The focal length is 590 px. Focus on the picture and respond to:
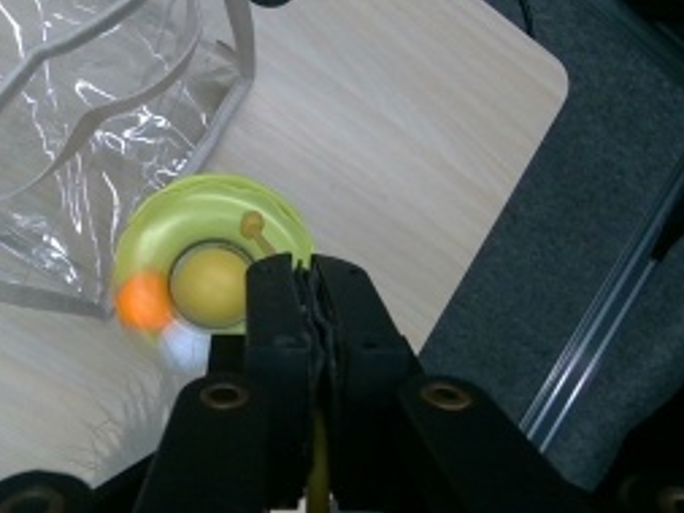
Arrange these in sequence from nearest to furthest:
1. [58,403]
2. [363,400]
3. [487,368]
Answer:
1. [363,400]
2. [58,403]
3. [487,368]

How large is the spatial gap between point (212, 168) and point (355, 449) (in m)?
0.36

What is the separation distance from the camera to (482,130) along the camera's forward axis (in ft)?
1.59

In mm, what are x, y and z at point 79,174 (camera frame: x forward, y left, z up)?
(383, 180, 57)

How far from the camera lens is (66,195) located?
0.38 metres

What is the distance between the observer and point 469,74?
478 millimetres

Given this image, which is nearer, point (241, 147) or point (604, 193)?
point (241, 147)

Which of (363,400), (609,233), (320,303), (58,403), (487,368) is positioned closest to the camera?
(363,400)

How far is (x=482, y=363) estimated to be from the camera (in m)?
1.23

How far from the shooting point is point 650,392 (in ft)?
4.46

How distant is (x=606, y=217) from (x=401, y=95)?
0.98m

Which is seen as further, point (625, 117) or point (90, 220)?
point (625, 117)

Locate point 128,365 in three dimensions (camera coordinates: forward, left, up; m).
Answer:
(0.398, 0.151, -0.078)

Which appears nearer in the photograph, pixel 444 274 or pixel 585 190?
pixel 444 274

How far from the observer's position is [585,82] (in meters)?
1.28

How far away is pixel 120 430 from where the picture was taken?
396 mm

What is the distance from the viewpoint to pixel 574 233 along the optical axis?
128.6cm

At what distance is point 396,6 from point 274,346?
1.410 feet

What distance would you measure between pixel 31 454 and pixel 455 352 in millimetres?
940

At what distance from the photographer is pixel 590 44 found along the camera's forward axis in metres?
1.28

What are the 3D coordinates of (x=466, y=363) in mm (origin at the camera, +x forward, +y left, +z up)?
(1218, -241, -214)

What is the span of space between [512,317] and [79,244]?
1.01 m

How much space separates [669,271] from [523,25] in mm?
607
